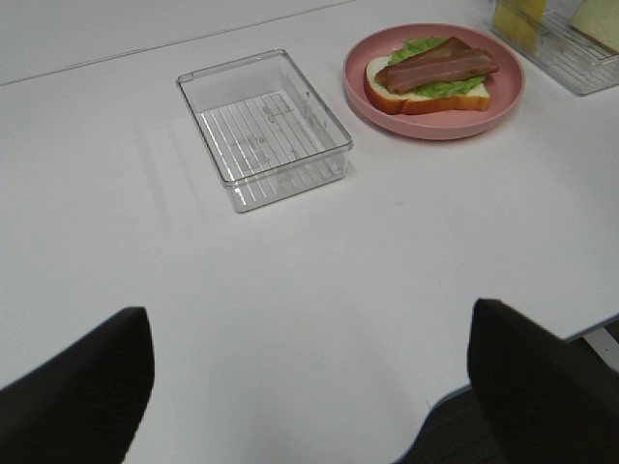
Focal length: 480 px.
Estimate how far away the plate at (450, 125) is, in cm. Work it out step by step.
Actual size ≈ 20.3 cm
Edges: (344, 81), (524, 81)
Apparent size = 524 - 344 = 180 px
Distance = focal length × actual size / apparent size = 480 × 20.3 / 180 = 54.1 cm
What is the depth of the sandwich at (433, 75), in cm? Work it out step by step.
Actual size ≈ 15.3 cm
Edges: (363, 79), (496, 72)
Apparent size = √((496 - 363)² + (79 - 72)²) = 133 px
Distance = focal length × actual size / apparent size = 480 × 15.3 / 133 = 55.2 cm
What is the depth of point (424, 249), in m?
0.433
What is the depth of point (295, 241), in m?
0.444
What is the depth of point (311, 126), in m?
0.546
